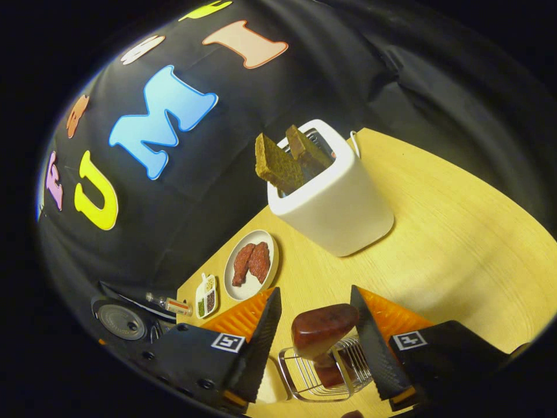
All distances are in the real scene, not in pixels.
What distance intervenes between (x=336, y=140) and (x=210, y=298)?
0.574 metres

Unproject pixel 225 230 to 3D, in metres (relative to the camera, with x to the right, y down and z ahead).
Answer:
(-0.202, 0.089, 0.689)

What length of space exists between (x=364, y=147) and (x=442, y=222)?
310 mm

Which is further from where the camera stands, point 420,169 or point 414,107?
point 414,107

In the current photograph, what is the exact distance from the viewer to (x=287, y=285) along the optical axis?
33.4cm

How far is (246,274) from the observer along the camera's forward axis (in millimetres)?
442

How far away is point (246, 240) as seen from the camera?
503 millimetres

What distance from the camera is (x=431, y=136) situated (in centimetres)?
49.2

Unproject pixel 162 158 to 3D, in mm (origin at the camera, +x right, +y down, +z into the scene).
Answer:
(-389, -185, 504)

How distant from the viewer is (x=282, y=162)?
22.7cm

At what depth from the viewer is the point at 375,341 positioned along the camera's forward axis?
62 mm

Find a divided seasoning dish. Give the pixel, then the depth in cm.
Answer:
[207,295], 52.0 cm

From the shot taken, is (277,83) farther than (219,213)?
No

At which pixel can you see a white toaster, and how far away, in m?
(336,203), 0.192 m

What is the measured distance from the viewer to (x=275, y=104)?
0.502m

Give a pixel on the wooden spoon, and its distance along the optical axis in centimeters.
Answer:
(324, 328), 6.7 centimeters

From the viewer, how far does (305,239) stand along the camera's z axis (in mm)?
372

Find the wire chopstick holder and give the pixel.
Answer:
(313, 377)

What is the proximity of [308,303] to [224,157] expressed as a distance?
1.671 feet

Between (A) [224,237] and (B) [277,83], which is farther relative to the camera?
(A) [224,237]

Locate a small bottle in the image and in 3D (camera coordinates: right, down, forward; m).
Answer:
(170, 303), at (-0.425, 0.380, 0.523)

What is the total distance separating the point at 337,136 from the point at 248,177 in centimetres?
42.8
